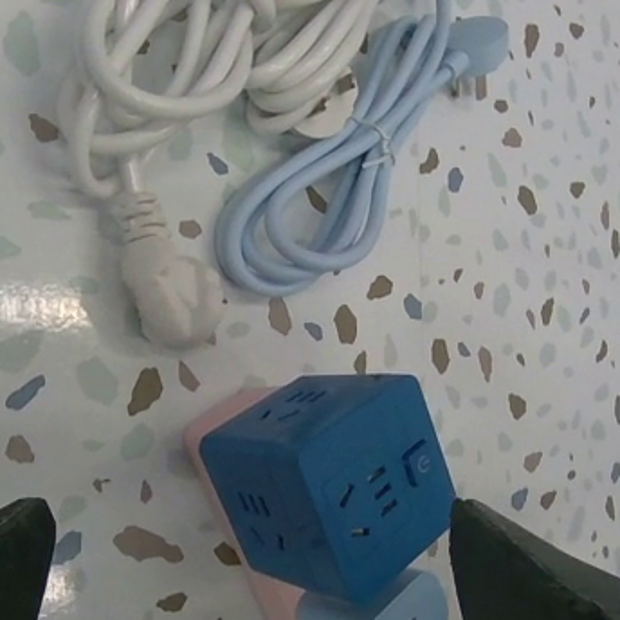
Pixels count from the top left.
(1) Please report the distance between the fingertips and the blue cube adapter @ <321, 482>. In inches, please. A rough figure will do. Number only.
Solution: 3
